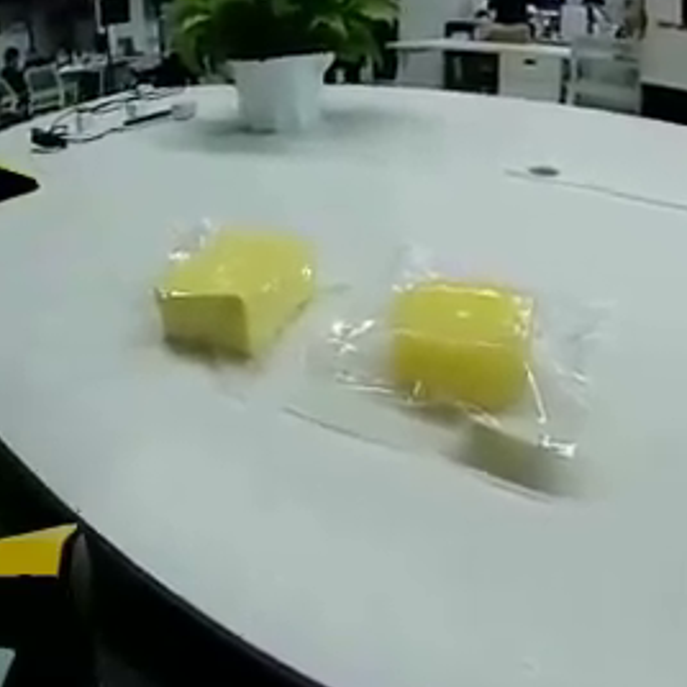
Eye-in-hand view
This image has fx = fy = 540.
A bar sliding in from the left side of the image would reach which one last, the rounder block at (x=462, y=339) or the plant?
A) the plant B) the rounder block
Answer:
B) the rounder block
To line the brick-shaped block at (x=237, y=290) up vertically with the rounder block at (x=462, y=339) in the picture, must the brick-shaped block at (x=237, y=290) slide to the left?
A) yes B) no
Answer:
B) no
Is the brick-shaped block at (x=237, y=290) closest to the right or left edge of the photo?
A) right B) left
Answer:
B) left
